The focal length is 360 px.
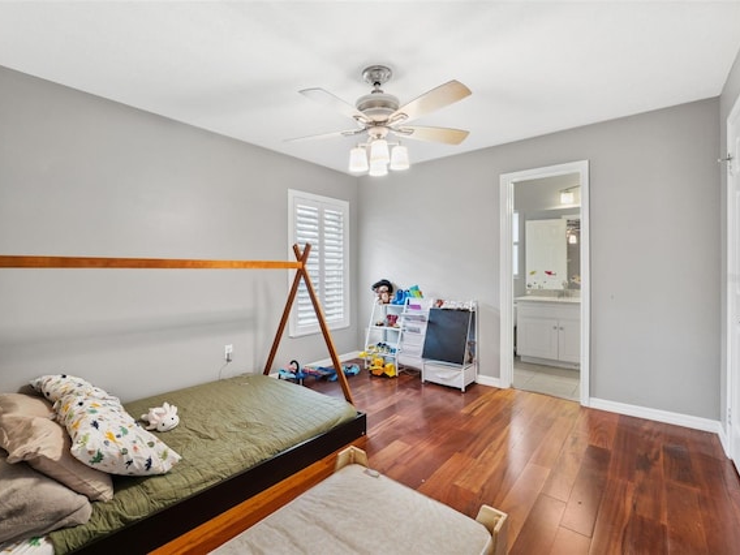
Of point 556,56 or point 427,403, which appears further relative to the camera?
point 427,403

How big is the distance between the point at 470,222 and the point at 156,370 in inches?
137

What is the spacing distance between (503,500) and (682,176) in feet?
9.48

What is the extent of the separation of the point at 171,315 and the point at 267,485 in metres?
1.84

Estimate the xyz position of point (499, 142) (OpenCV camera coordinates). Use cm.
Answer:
(135, -142, 384)

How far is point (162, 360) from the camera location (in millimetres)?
3028

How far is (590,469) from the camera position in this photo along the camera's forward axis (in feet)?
7.85

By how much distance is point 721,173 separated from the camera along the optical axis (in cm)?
284

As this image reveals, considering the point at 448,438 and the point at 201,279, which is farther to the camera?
the point at 201,279

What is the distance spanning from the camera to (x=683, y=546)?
5.76 feet

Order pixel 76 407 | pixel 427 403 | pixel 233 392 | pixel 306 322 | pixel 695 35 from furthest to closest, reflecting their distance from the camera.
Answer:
pixel 306 322 → pixel 427 403 → pixel 233 392 → pixel 695 35 → pixel 76 407

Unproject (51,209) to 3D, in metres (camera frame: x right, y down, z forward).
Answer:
(-2.24, -0.48, 2.45)

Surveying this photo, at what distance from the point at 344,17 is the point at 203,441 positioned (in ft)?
8.11

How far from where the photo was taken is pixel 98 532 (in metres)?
1.38

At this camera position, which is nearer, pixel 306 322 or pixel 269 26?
pixel 269 26

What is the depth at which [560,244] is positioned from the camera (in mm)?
5188

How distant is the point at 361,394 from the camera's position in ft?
12.3

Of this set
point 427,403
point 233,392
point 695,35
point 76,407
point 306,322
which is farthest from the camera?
point 306,322

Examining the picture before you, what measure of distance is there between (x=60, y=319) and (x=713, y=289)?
4.91 metres

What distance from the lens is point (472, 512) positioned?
1964 mm

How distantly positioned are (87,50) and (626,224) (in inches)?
166

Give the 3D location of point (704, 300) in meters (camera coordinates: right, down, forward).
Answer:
(2.63, 0.18, 2.95)

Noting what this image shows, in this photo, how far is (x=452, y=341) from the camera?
13.3 feet
